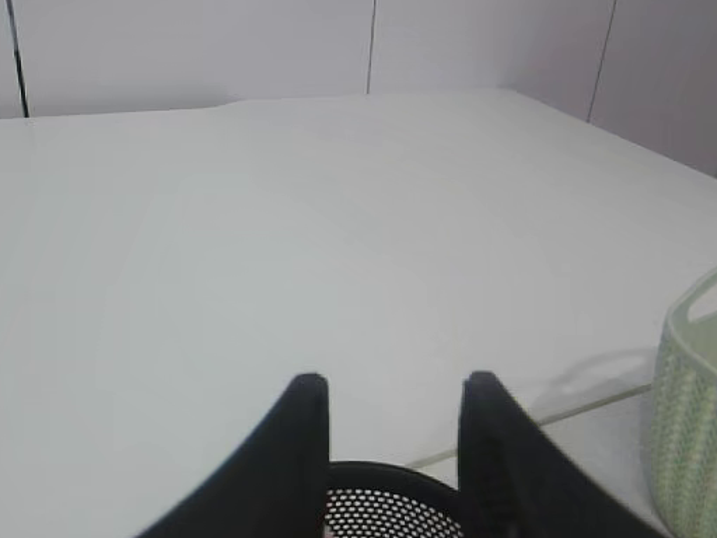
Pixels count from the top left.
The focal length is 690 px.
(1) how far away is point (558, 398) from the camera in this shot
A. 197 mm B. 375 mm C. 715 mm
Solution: B
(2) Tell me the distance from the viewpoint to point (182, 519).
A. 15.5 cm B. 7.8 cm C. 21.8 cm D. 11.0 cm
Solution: B
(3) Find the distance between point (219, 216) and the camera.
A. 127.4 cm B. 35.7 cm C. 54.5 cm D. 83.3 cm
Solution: C
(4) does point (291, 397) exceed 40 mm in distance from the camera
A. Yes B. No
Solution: A
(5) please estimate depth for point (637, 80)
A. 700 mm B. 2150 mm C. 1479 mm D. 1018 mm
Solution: D
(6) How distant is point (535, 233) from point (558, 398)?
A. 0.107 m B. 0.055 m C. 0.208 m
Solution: C
